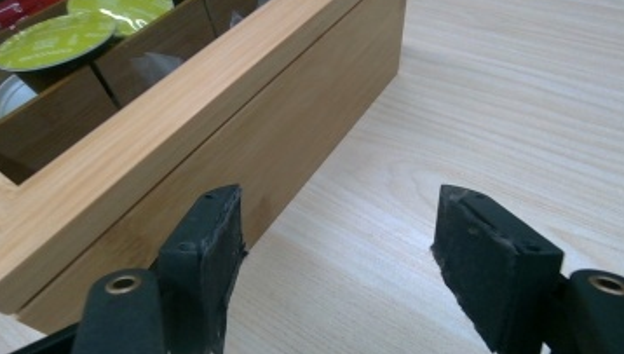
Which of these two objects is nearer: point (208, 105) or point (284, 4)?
point (208, 105)

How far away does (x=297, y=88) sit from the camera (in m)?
0.16

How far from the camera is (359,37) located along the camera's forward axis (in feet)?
0.64

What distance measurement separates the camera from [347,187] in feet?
0.67

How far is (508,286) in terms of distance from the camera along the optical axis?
6.6cm

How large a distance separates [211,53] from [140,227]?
2.64 inches

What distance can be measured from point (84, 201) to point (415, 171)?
0.524 feet

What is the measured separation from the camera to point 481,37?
0.28m

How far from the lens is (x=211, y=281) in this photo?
0.239 ft

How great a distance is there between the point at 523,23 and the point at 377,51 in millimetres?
149

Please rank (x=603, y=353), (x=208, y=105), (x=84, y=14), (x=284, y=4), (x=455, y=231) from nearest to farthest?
(x=603, y=353), (x=455, y=231), (x=208, y=105), (x=284, y=4), (x=84, y=14)

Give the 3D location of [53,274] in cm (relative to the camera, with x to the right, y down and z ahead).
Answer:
(-6.8, 2.6, 9.7)

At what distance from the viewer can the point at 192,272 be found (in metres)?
0.07

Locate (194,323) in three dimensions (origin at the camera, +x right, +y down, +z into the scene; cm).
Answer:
(-2.2, 2.7, 7.0)

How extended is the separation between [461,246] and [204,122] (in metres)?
0.09

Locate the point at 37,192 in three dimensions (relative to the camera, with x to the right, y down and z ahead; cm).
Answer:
(-7.5, 0.4, 10.2)

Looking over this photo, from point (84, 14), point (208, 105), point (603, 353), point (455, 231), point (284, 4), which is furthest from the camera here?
point (84, 14)

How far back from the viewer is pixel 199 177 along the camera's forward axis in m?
0.13

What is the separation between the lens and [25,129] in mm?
150

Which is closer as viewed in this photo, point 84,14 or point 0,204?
point 0,204

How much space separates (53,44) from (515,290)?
191mm

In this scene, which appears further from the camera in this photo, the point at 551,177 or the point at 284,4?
the point at 551,177

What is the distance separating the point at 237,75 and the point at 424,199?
0.12m
